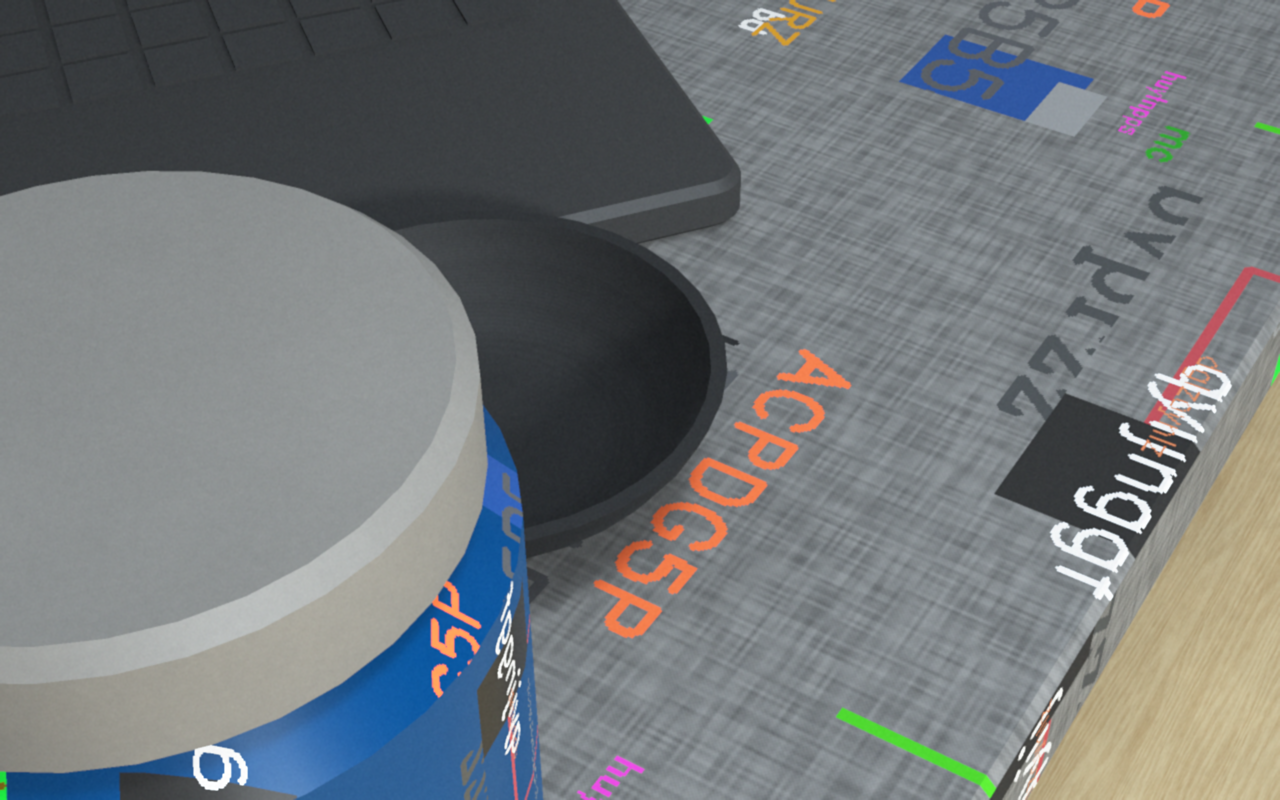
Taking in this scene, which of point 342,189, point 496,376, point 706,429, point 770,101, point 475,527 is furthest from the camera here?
point 770,101

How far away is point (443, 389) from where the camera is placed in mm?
168

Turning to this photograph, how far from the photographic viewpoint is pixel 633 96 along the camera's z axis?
0.440 metres

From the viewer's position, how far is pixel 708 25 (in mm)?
486

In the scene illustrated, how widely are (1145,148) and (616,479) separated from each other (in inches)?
6.62

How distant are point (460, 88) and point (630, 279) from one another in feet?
0.298

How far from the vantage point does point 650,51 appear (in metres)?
0.454

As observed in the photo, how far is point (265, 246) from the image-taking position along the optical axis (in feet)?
0.604

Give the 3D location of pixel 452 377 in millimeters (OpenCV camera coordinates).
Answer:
(-17, -2, 169)

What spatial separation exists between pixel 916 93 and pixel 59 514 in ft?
1.103

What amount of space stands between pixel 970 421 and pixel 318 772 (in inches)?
9.16

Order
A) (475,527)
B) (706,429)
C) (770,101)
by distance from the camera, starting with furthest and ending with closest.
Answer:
(770,101)
(706,429)
(475,527)

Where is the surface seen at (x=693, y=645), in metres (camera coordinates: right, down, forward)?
(0.009, 0.043, 0.330)

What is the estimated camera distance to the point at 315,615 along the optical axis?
0.503ft

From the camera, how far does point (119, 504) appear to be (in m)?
0.158

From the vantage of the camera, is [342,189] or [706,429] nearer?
[706,429]

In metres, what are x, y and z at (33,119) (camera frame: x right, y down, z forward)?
(-0.139, -0.064, 0.435)

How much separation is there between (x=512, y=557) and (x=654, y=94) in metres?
0.275

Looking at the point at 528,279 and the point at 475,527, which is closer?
the point at 475,527

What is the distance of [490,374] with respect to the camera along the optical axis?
0.379 meters

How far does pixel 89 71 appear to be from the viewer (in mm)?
448

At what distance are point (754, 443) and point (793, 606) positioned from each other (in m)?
0.043
